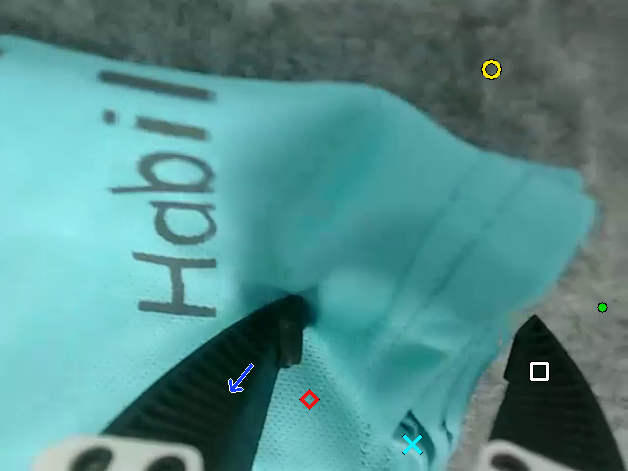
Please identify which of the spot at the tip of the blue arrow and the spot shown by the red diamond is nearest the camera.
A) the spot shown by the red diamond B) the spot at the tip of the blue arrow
B
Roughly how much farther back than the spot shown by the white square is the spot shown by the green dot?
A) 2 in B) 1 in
B
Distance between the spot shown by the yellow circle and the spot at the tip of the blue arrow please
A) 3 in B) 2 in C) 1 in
A
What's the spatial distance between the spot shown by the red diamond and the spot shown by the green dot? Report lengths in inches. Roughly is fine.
3 in
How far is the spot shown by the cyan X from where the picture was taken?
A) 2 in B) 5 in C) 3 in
B
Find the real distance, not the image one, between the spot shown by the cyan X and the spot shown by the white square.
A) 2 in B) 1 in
A
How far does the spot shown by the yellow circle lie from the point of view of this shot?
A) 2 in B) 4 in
B
